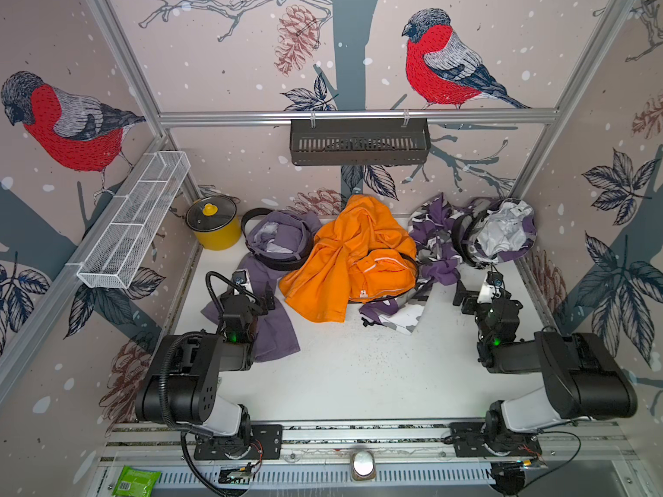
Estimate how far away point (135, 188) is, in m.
0.807
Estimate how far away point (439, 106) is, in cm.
95.2
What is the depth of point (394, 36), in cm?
81.9
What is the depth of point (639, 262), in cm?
67.7
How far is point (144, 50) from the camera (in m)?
0.817
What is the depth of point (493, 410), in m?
0.686
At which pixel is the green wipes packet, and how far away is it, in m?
(133, 482), 0.688 m
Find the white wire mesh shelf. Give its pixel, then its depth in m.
(130, 222), 0.791 m
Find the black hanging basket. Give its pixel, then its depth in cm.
(325, 142), 108.2 cm
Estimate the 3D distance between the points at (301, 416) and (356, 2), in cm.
103.5
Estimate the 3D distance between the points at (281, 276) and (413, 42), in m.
0.777
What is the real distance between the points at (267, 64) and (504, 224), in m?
0.968
